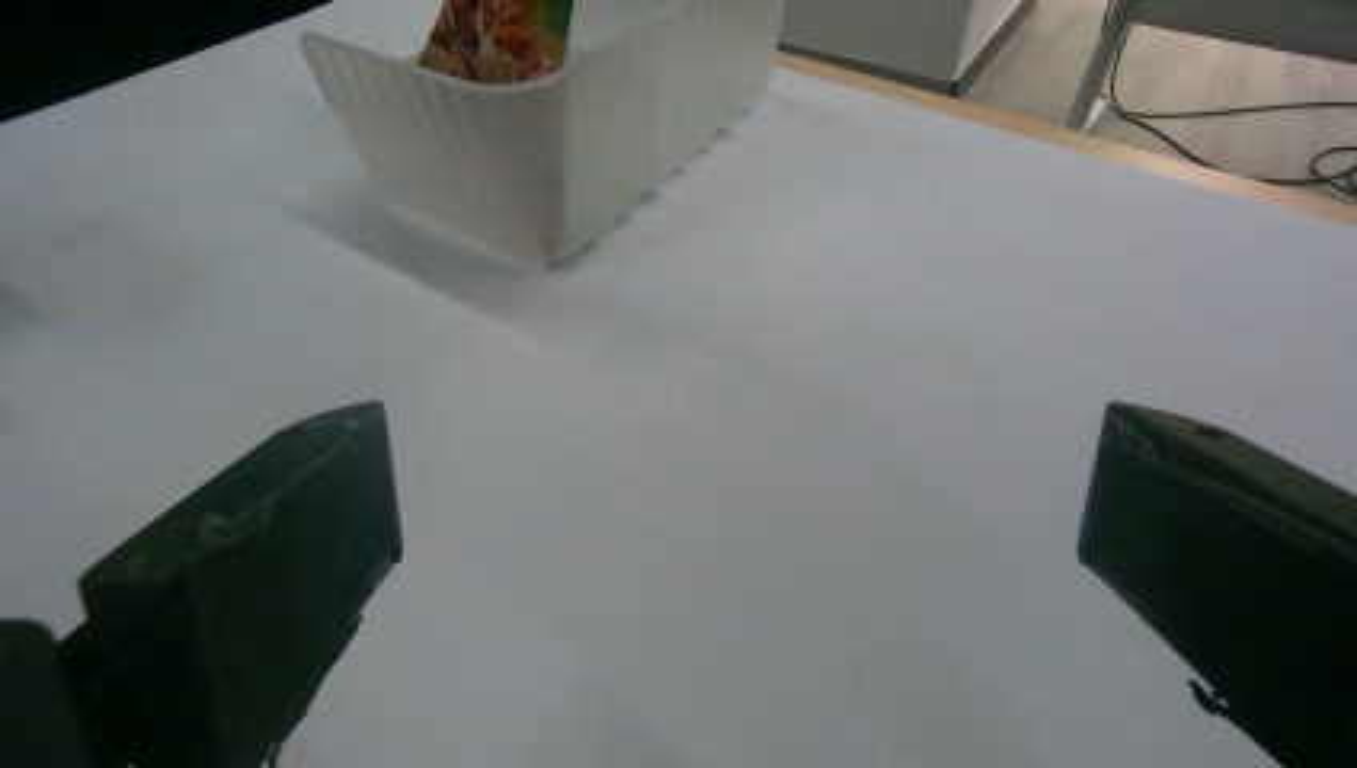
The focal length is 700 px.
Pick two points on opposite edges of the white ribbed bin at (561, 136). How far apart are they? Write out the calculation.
Real span ≈ 20.8 cm
Edge pixels: (358, 155), (746, 113)
Span in pixels = √((746 − 358)² + (155 − 113)²) = 390 px
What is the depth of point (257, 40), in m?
0.51
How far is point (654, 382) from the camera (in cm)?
27.4
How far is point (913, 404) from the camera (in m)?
0.26
